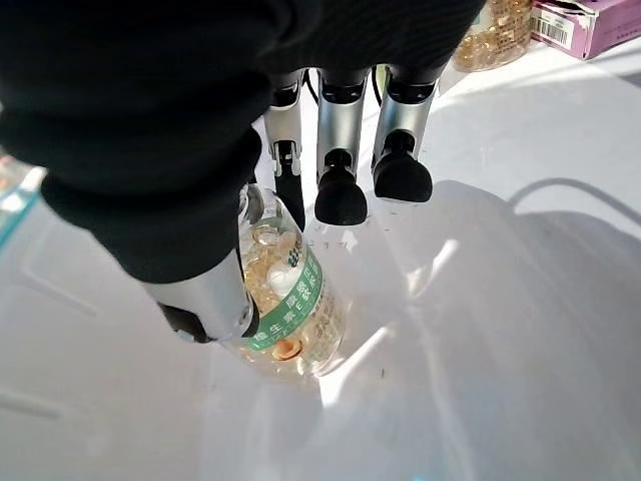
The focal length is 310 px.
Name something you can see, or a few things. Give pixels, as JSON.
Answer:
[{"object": "purple box", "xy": [591, 25]}, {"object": "clear medicine bottle", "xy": [290, 321]}]

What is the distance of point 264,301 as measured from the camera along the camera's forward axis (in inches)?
4.64

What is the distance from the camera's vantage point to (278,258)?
11.6 cm
